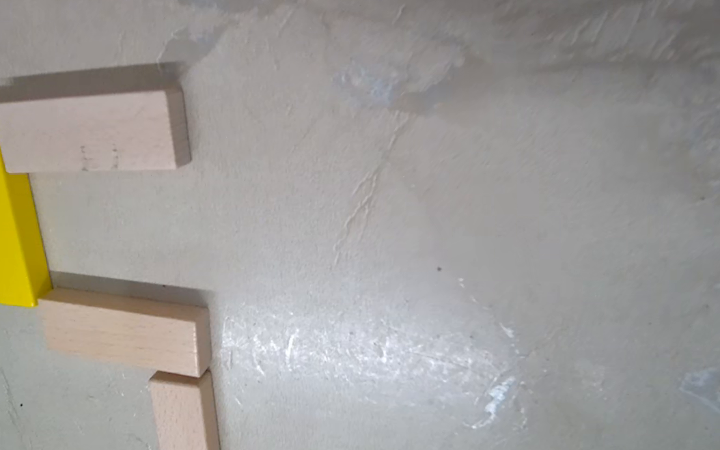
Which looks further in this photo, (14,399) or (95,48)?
(14,399)

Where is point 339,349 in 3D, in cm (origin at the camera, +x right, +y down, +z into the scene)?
(-1.1, 5.5, 21.2)

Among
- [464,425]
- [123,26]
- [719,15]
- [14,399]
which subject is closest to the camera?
[719,15]

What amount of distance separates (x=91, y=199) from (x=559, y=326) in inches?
8.51

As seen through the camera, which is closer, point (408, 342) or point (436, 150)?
point (436, 150)

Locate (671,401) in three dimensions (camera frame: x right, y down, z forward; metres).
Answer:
(0.121, 0.067, 0.197)

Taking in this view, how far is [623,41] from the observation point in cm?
16.9

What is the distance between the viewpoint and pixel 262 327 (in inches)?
8.44

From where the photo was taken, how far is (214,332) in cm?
21.9

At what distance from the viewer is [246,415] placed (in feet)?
0.751

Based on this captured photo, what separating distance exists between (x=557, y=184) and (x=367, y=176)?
0.069m

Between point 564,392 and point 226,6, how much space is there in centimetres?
20.0

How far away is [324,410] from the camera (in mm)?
221

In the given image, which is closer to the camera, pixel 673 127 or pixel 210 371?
pixel 673 127

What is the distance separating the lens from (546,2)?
0.555 feet

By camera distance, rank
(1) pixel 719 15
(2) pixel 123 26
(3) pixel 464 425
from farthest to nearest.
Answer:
(3) pixel 464 425
(2) pixel 123 26
(1) pixel 719 15

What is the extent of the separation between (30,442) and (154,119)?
0.230 meters

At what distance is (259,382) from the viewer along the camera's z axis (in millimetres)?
223

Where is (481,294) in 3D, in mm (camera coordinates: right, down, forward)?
(48, 28, 197)

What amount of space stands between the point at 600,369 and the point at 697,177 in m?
0.074

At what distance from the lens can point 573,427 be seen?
20.6 centimetres

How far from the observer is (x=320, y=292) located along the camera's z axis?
8.11 inches

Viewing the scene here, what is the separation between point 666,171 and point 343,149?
0.112 meters
